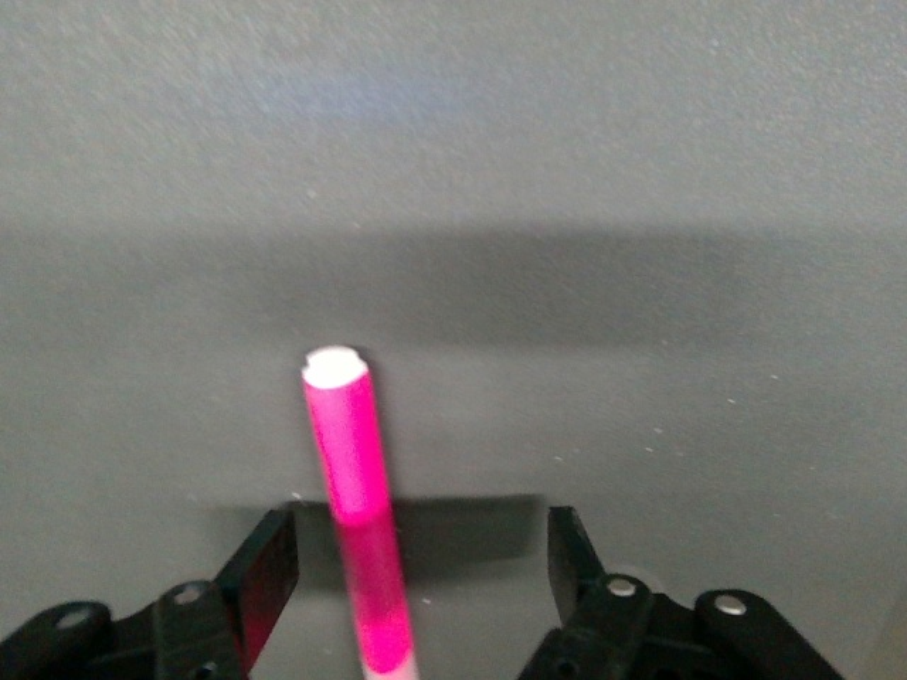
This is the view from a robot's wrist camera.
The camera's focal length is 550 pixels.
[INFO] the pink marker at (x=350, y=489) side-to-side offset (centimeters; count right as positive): -1.7
